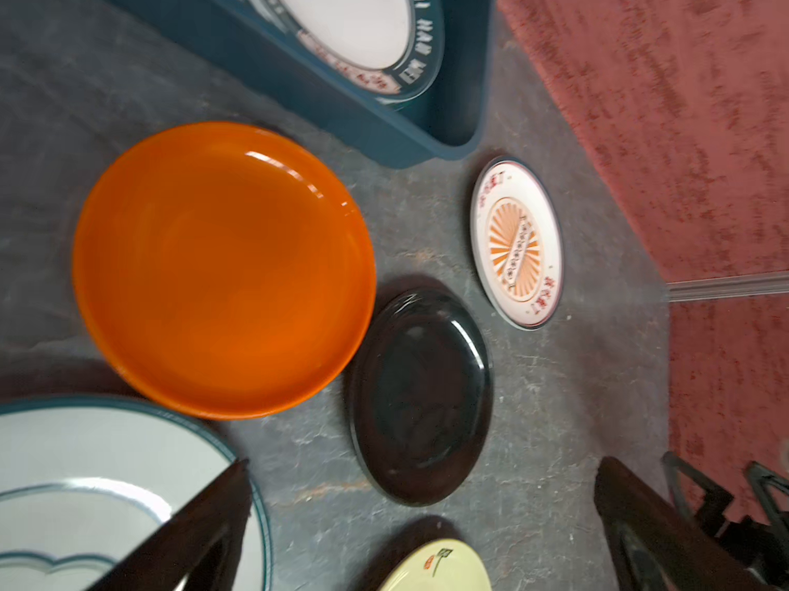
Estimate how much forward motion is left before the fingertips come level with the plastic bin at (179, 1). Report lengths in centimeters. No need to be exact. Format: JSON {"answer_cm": 13}
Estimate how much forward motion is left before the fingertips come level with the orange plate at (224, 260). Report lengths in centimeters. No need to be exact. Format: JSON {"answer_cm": 11}
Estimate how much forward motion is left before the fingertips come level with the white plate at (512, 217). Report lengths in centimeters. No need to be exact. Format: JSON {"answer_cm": 32}
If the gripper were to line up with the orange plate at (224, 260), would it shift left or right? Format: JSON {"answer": "left"}
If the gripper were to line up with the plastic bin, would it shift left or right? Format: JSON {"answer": "left"}
